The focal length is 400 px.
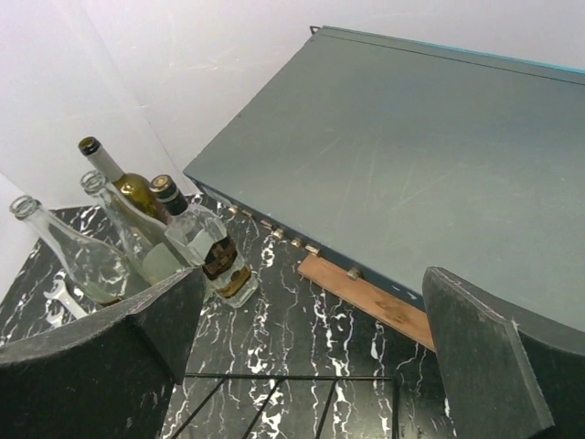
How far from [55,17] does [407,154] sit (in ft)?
1.940

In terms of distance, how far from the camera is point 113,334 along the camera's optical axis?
0.289ft

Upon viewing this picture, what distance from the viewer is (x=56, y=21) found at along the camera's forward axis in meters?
0.636

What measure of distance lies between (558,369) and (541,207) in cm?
29.5

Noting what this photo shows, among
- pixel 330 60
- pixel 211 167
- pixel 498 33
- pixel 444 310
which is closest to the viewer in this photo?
pixel 444 310

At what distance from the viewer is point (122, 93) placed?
2.371ft

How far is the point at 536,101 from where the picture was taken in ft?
1.207

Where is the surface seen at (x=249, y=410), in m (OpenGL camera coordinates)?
(-0.063, -0.278, -0.578)

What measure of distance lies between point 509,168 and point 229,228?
57.4 centimetres

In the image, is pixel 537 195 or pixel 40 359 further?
pixel 537 195

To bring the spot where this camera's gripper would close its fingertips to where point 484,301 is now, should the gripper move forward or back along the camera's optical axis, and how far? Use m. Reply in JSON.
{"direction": "back", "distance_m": 0.048}

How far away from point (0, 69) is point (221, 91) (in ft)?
1.260

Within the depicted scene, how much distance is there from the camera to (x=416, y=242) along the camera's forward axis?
32.8cm

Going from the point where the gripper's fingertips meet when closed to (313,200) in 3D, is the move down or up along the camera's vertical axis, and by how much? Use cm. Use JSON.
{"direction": "up", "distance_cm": 3.9}

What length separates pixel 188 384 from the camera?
0.627m

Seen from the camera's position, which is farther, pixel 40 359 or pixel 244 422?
pixel 244 422

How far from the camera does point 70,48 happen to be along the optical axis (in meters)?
0.667

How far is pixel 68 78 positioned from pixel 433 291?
30.49 inches

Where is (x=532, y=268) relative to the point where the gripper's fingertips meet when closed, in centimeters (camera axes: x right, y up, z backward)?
(17.3, -1.6, -13.7)

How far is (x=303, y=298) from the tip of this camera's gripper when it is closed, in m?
0.532

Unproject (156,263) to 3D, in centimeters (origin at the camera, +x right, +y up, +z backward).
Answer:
(-20.8, -6.9, -62.4)

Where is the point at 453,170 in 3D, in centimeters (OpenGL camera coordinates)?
(14.8, 4.5, -35.5)

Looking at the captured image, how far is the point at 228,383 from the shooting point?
61.1 cm

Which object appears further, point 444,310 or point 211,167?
point 211,167

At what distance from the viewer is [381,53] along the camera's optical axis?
47.7 cm

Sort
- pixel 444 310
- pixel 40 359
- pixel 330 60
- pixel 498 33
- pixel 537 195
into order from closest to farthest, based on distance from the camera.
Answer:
pixel 40 359 < pixel 444 310 < pixel 537 195 < pixel 330 60 < pixel 498 33

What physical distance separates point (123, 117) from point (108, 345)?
763 millimetres
